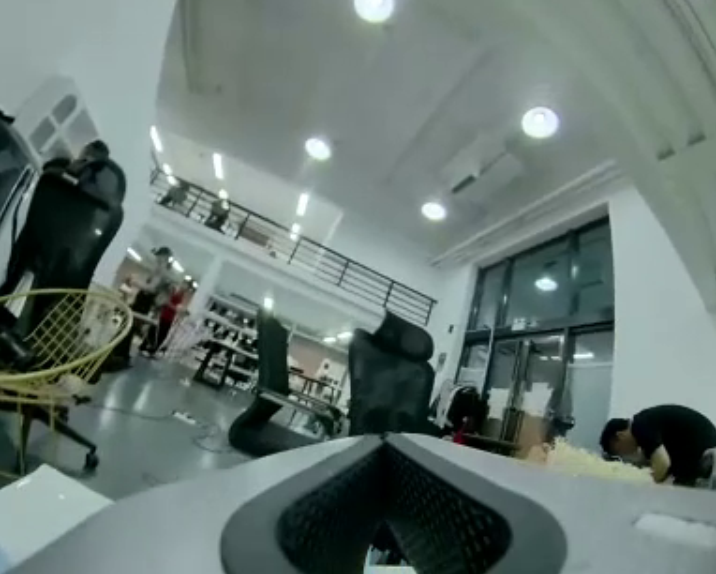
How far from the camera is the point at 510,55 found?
311.7 centimetres

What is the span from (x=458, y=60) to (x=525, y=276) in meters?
3.933

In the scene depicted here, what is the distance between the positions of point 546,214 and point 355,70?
4.226 metres

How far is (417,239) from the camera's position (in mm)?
7144

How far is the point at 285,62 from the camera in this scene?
449.2 centimetres

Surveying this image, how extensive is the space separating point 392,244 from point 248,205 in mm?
3529

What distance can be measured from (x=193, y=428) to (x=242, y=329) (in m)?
3.307

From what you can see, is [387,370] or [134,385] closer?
[387,370]

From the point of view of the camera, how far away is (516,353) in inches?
167.00

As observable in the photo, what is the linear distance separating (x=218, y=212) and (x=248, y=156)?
1.586 metres

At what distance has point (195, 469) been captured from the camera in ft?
4.570

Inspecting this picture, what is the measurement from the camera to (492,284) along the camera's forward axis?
560.1 cm

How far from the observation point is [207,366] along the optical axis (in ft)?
14.186

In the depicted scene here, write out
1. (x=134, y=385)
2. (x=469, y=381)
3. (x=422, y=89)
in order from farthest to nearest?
(x=469, y=381) > (x=422, y=89) > (x=134, y=385)

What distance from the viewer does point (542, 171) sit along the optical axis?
434.8 cm

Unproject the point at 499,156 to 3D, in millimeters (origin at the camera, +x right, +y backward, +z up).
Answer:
(2390, -4282, 2263)

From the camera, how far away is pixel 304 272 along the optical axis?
5724mm

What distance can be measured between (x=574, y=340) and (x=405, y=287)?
3.827m

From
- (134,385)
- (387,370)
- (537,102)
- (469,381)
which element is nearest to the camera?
(387,370)

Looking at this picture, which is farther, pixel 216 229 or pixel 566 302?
pixel 216 229

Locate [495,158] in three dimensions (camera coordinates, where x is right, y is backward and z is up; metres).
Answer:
(2.333, -4.316, 2.235)

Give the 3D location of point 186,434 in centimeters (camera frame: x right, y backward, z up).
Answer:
(-132.1, -185.8, -110.6)

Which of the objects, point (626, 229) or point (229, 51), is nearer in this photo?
point (626, 229)
